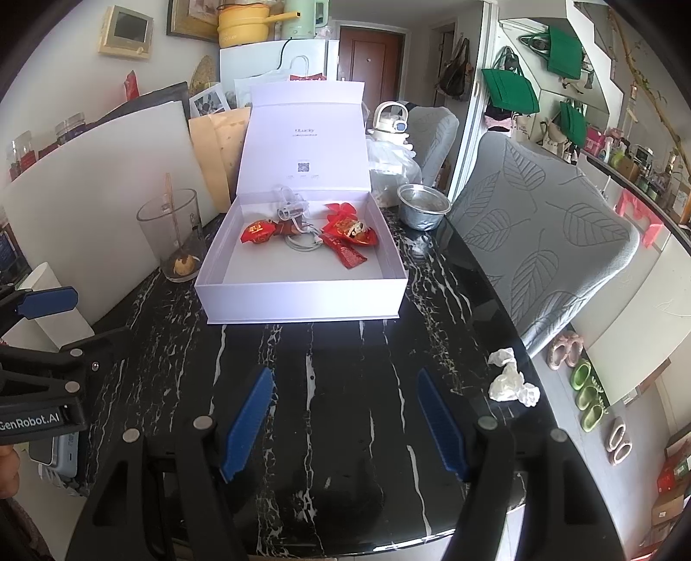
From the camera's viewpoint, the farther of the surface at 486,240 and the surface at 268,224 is the surface at 486,240.
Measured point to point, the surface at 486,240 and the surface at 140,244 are 63.7 cm apart.
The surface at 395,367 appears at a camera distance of 26.1 cm.
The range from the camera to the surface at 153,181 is 29.8 cm.
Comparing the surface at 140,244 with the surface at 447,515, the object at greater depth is the surface at 140,244.
